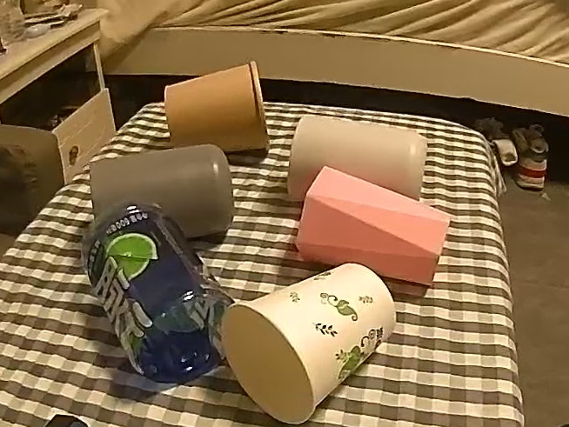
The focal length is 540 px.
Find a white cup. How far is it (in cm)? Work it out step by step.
Pixel: (357, 158)
Endpoints: (289, 155), (424, 167)
Apparent size = sqrt((424 - 289)^2 + (167 - 155)^2) = 136 px
Real size ≈ 10.4 cm
Depth = focal length * real size / apparent size = 540 * 10.4 / 136 = 41.3 cm
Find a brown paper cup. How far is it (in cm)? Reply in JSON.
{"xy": [217, 110], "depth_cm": 46.1}
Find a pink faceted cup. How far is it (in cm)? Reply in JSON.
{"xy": [374, 228], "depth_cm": 35.1}
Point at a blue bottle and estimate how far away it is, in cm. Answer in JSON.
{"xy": [152, 293], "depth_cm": 28.0}
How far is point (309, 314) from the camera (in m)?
0.270
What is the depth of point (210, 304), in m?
0.285
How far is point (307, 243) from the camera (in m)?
0.365
